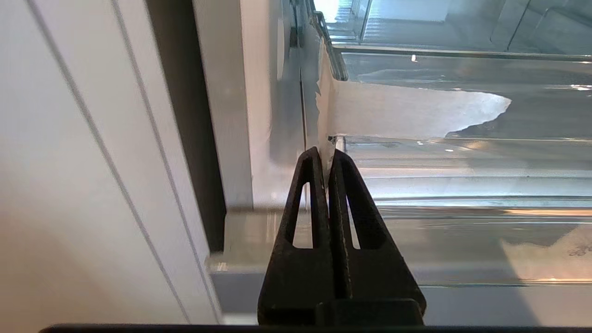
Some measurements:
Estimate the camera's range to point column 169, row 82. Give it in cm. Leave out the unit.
23.5
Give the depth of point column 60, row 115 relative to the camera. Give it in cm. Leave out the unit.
25.4
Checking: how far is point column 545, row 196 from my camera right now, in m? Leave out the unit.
0.270
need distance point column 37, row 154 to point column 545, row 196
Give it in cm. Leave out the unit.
46.9
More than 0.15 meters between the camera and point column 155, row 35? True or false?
true
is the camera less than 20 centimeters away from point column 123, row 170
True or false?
false
